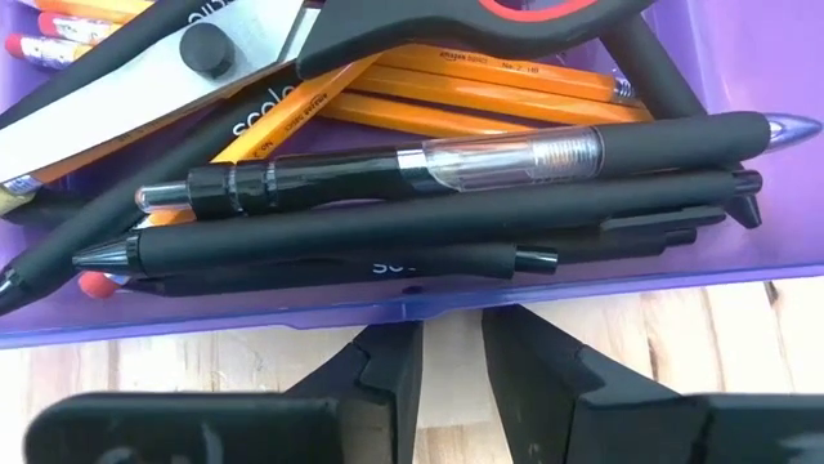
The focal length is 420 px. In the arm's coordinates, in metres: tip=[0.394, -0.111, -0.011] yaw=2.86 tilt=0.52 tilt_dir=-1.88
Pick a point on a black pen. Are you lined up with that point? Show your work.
Black pen: at (479, 217)
Spot straight below the gripper: (454, 305)
Gap right in the image: about 0.002 m
Gap up in the image: about 0.018 m
Image right, in the arm's axes = (cos(yaw), sin(yaw)) = (cos(2.86), sin(2.86)) = (-0.961, 0.278)
Image up, in the arm's axes = (-sin(yaw), cos(yaw)) = (-0.278, -0.961)
Move = gap right * image right + gap up * image up = 0.002 * (-0.961, 0.278) + 0.018 * (-0.278, -0.961) = (-0.007, -0.017) m
Goal = tip + move = (0.394, -0.111) + (-0.007, -0.017) = (0.387, -0.128) m
Length of the move = sqrt((-0.007)^2 + (-0.017)^2) = 0.018 m
Lined up (within 0.02 m)? 0.018 < 0.02, so yes
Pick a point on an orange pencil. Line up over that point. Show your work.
Orange pencil: at (399, 83)
Spot straight below the gripper: (454, 305)
Gap right in the image: about -0.015 m
Gap up in the image: about 0.055 m
Image right, in the arm's axes = (cos(yaw), sin(yaw)) = (cos(2.86), sin(2.86)) = (-0.961, 0.278)
Image up, in the arm's axes = (-sin(yaw), cos(yaw)) = (-0.278, -0.961)
Move = gap right * image right + gap up * image up = -0.015 * (-0.961, 0.278) + 0.055 * (-0.278, -0.961) = (-0.001, -0.057) m
Goal = tip + move = (0.394, -0.111) + (-0.001, -0.057) = (0.393, -0.168) m
Length of the move = sqrt((-0.001)^2 + (-0.057)^2) = 0.057 m
Lined up to begin with (within 0.02 m)? 0.057 >= 0.02, so no
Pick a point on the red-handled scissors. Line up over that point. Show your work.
Red-handled scissors: at (362, 26)
Spot straight below the gripper: (454, 305)
Gap right in the image: about -0.022 m
Gap up in the image: about 0.053 m
Image right, in the arm's axes = (cos(yaw), sin(yaw)) = (cos(2.86), sin(2.86)) = (-0.961, 0.278)
Image up, in the arm's axes = (-sin(yaw), cos(yaw)) = (-0.278, -0.961)
Move = gap right * image right + gap up * image up = -0.022 * (-0.961, 0.278) + 0.053 * (-0.278, -0.961) = (0.006, -0.057) m
Goal = tip + move = (0.394, -0.111) + (0.006, -0.057) = (0.400, -0.168) m
Length of the move = sqrt(0.006^2 + (-0.057)^2) = 0.057 m
Lined up to begin with (within 0.02 m)? 0.057 >= 0.02, so no
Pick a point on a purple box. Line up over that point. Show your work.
Purple box: at (739, 43)
Spot straight below the gripper: (454, 305)
Gap right in the image: about 0.088 m
Gap up in the image: about 0.080 m
Image right, in the arm's axes = (cos(yaw), sin(yaw)) = (cos(2.86), sin(2.86)) = (-0.961, 0.278)
Image up, in the arm's axes = (-sin(yaw), cos(yaw)) = (-0.278, -0.961)
Move = gap right * image right + gap up * image up = 0.088 * (-0.961, 0.278) + 0.080 * (-0.278, -0.961) = (-0.107, -0.052) m
Goal = tip + move = (0.394, -0.111) + (-0.107, -0.052) = (0.287, -0.163) m
Length of the move = sqrt((-0.107)^2 + (-0.052)^2) = 0.119 m
Lined up to begin with (within 0.02 m)? 0.119 >= 0.02, so no
